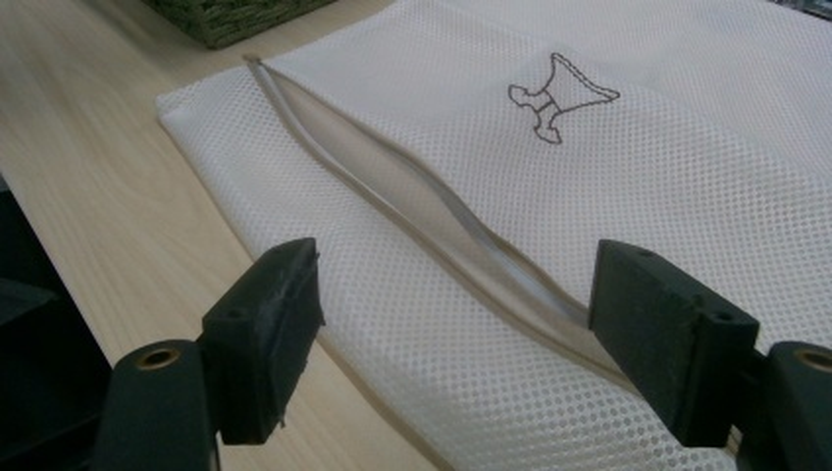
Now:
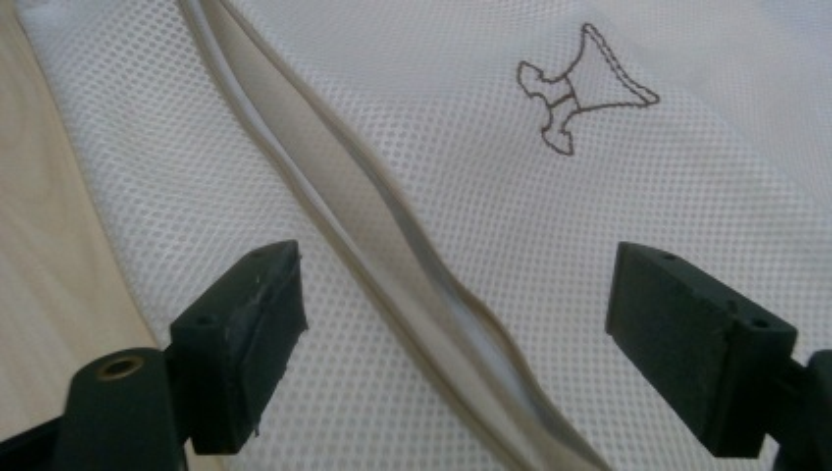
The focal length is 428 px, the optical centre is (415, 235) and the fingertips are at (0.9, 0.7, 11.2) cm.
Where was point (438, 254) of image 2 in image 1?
[476, 216]
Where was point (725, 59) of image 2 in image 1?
[675, 61]
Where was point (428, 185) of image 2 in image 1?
[459, 172]
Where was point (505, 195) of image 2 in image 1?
[515, 176]
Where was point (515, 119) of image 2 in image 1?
[513, 123]
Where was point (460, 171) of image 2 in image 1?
[479, 162]
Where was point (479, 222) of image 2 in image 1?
[500, 195]
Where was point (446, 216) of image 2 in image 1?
[476, 192]
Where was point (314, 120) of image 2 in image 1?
[369, 149]
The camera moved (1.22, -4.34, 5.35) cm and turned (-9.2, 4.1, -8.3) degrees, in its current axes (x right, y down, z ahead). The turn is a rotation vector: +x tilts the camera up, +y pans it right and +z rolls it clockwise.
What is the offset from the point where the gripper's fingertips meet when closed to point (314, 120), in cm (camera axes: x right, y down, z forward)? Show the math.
Match in image 1: (369, 149)
Lens distortion: small
With the camera's turn undone = (369, 149) rotated by (9.2, -4.1, 8.3) degrees = (354, 65)
Parallax in y = 65 − 120 = -55 px
Pixels from centre = 65 − 235 = -170 px
Depth = (focal length × move down − pixels from centre × move ahead) ÷ parallax = (428 × (-4.34) − (-170) × 5.35) ÷ (-55) = (-1857.52 − (-909.5)) ÷ (-55) = -948.02 ÷ (-55) = 17.2 cm
Right of the camera = (x − centre x) × depth ÷ focal length = (314 − 415) × 17.2 ÷ 428 = -4.1 cm
Down from the camera = (y − centre y) × depth ÷ focal length = (120 − 235) × 17.2 ÷ 428 = -4.6 cm
From the fingertips = (right, down, depth) − fingertips = (-4.1, -4.6, 17.2) − (0.9, 0.7, 11.2) = (-5.0, -5.3, 6.0) cm
Would closing now pinch that exact spot? no
